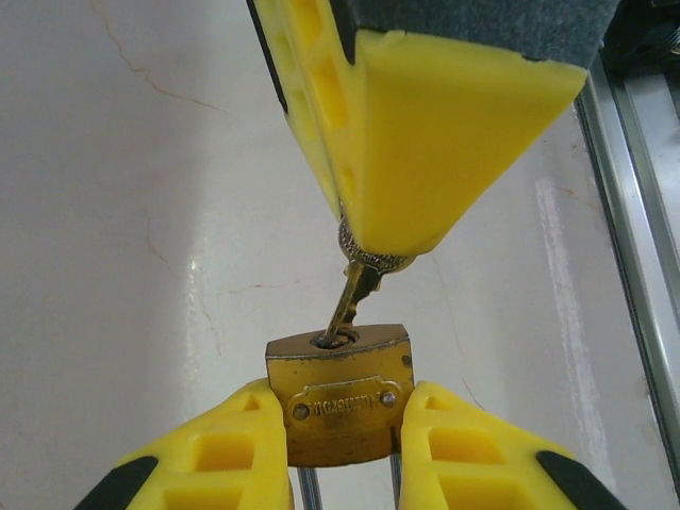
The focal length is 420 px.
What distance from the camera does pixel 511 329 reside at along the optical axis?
215 mm

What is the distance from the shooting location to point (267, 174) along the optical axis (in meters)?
0.262

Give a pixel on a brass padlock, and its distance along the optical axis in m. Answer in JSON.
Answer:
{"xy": [340, 399], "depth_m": 0.082}

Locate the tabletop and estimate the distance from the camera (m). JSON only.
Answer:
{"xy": [128, 214], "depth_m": 0.270}

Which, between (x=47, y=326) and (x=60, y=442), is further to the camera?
(x=47, y=326)

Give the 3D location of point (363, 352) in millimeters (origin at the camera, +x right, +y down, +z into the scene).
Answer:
(5, 19, 81)

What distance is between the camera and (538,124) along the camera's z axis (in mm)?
60

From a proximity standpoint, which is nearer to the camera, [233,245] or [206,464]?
[206,464]

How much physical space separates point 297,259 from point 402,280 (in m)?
0.062

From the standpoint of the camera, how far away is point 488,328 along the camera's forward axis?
21.7 centimetres

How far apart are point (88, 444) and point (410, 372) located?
0.232m

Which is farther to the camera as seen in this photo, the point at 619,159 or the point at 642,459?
the point at 619,159

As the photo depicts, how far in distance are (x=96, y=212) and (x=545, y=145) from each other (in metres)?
0.283

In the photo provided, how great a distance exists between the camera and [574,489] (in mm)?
55

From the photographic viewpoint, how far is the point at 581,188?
0.749 ft

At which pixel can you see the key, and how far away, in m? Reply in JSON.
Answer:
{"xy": [355, 297], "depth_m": 0.085}

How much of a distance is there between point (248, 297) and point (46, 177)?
0.178 m

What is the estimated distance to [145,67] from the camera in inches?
11.86

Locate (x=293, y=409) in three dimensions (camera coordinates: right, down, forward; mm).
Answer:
(-9, 30, 82)

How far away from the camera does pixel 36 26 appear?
33.0cm
